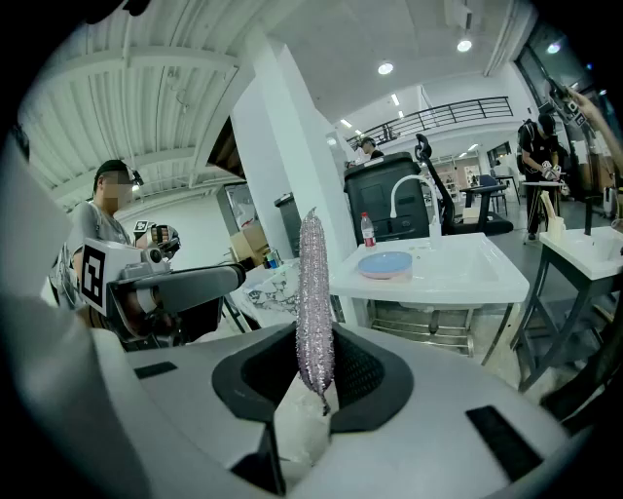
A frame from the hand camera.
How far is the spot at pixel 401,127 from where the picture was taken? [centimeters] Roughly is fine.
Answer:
453 centimeters from the camera.
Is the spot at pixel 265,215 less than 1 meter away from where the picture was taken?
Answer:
No
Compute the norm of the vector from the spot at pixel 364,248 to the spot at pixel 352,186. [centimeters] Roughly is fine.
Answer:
That's roughly 50 centimeters.
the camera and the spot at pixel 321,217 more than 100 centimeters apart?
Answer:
No
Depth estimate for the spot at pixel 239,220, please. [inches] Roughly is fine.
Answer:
Approximately 86 inches.
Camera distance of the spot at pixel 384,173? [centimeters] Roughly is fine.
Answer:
It's roughly 91 centimeters from the lens.
